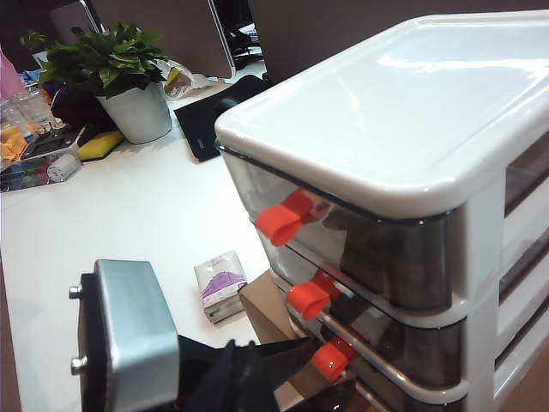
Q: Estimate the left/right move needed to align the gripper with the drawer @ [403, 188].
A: 43 mm right, approximately.
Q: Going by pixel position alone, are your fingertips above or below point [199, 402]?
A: The fingertips appear above point [199, 402] in the picture.
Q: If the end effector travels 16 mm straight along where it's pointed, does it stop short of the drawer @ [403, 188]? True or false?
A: true
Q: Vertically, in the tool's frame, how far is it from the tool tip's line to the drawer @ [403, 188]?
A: Around 28 mm up, I think.
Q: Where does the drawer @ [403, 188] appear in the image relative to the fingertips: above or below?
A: In the image, the drawer @ [403, 188] is above the fingertips.
